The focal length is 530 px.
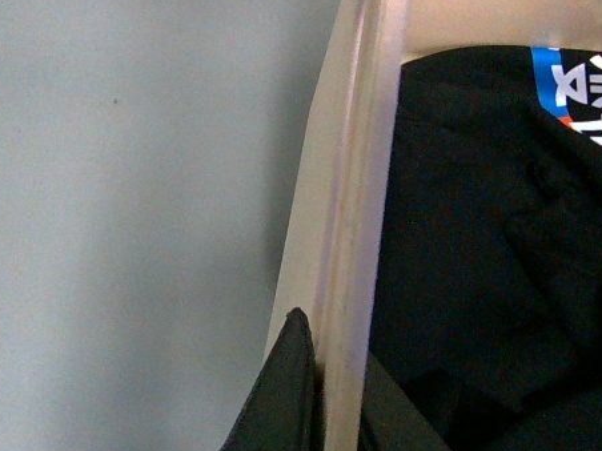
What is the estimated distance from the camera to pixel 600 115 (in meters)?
0.27

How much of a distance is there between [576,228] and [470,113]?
0.238 feet

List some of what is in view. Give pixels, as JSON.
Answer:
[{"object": "hamper", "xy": [366, 168]}]

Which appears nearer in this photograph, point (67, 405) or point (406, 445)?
point (406, 445)

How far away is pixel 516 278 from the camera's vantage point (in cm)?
25.2

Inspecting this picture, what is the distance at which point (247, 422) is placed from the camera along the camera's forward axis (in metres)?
0.07

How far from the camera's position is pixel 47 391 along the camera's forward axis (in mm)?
347

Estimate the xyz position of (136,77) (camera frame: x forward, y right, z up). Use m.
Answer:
(0.417, -0.132, 0.118)

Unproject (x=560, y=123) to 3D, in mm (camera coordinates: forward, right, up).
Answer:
(257, 120, 48)

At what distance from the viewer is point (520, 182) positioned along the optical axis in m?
0.27

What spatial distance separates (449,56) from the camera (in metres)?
0.27

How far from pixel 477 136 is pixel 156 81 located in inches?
10.24

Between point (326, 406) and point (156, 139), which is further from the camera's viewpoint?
point (156, 139)

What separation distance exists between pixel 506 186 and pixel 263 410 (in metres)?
0.23

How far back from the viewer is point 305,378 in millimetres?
77

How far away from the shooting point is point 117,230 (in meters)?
0.38

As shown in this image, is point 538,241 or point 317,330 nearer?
point 317,330

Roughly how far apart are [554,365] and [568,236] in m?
0.06
